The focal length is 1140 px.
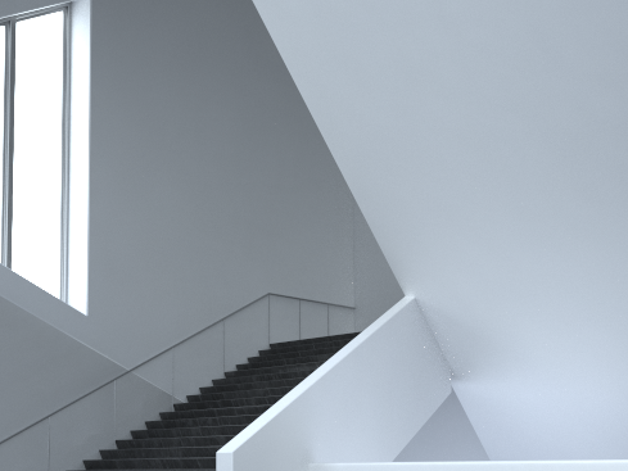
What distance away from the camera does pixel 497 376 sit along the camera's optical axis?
61.5 feet

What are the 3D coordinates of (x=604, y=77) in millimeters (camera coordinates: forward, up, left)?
(11591, 1629, -2977)

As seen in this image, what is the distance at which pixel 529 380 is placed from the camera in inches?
710

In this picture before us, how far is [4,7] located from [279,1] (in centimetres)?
724

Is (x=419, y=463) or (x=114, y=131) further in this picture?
(x=114, y=131)

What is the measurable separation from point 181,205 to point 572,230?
35.1 feet

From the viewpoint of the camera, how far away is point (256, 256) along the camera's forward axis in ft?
81.3

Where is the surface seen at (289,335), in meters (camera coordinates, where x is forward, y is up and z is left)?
(25.41, -2.23, 0.53)

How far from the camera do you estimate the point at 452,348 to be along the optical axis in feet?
62.5

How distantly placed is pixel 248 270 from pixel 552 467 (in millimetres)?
13645

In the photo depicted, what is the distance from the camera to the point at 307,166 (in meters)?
26.8

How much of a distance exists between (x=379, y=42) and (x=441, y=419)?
1298 centimetres

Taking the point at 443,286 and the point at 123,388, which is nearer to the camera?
the point at 443,286

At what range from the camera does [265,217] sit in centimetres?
2521

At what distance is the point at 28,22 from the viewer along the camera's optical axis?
69.8 ft

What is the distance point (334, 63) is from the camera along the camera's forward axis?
1482cm

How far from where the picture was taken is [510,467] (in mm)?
11985

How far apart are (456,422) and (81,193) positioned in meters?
9.34

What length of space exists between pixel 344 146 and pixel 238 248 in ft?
27.7

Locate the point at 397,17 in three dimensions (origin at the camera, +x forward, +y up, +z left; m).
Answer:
(13.20, 2.49, -0.96)

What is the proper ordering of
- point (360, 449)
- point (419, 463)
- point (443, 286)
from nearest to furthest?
point (419, 463), point (360, 449), point (443, 286)

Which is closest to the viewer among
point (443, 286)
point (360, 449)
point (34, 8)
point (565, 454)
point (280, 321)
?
point (360, 449)

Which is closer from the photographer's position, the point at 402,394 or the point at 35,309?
the point at 402,394
